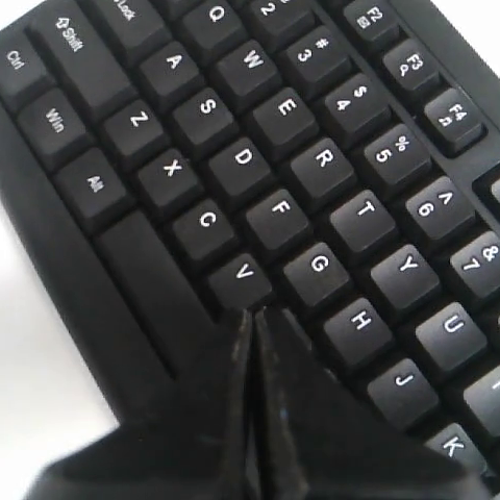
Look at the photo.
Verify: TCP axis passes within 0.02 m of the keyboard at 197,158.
Nope

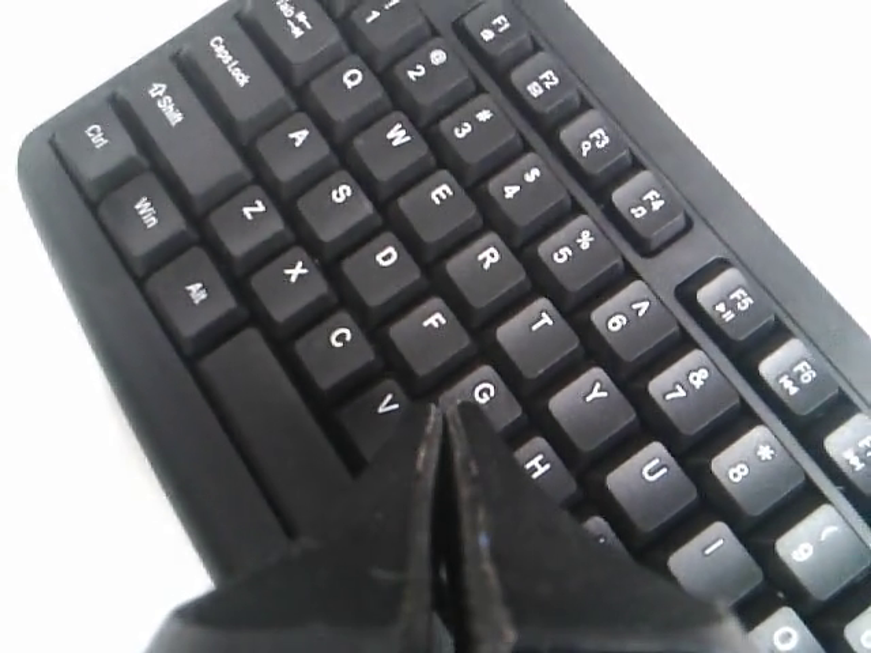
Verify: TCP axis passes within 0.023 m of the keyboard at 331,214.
Nope

